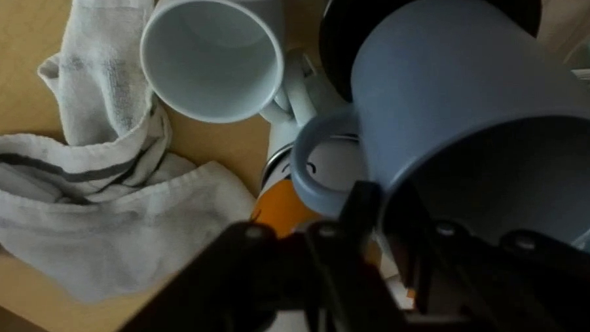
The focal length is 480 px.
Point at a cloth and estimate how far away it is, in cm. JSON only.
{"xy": [101, 207], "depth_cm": 40.1}
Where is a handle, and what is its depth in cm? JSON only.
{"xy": [325, 199], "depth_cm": 18.4}
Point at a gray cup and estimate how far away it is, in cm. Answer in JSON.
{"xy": [505, 153], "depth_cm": 20.4}
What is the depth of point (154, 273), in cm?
41.6
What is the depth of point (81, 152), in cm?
35.4
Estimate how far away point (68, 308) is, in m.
0.59
